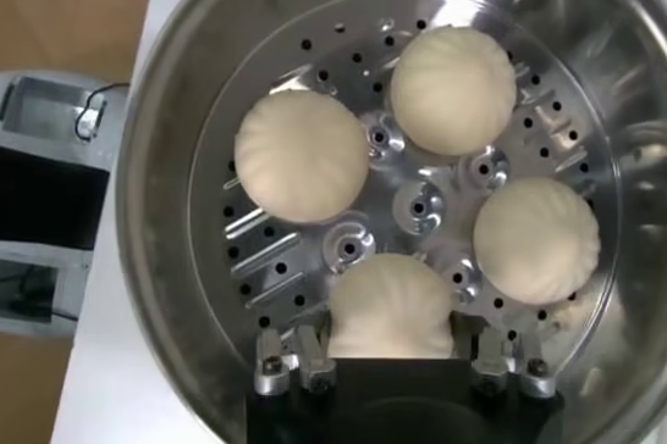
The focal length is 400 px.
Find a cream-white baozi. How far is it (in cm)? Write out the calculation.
Pixel: (536, 243)
Endpoints: (503, 188), (570, 293)
Size in the image = √((570 - 503)² + (293 - 188)²) = 125 px
Actual size ≈ 6.9 cm
Depth = focal length × actual size / size in the image = 400 × 6.9 / 125 = 22.1 cm
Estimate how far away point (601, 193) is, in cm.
24.5
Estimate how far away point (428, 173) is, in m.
0.25
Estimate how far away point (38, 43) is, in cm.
106.3
